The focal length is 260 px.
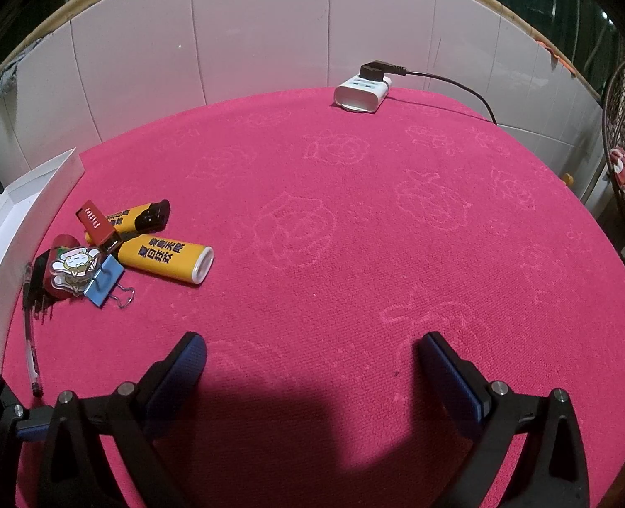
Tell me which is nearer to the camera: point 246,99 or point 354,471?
point 354,471

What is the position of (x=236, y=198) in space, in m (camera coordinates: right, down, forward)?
(-0.055, -0.040, 0.176)

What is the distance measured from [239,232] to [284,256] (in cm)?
3.5

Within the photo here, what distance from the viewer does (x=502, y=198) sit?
0.179m

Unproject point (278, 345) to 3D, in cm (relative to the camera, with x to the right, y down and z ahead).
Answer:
(-1.6, 4.2, 11.3)

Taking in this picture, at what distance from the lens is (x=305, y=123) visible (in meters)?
0.251

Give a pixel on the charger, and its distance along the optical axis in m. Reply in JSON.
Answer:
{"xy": [363, 90], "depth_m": 0.257}

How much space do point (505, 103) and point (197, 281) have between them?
750 millimetres

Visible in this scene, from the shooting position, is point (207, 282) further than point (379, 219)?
No

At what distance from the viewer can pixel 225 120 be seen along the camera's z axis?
0.268 m

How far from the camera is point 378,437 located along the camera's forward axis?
85mm

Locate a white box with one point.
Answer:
(28, 211)

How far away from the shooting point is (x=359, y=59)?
1.053 ft

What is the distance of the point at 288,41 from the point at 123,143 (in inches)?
10.94

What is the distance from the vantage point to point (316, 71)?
12.78 inches

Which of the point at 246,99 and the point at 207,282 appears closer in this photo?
the point at 207,282

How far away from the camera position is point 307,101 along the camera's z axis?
0.299 meters

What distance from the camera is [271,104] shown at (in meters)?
0.296

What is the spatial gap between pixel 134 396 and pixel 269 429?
0.057m
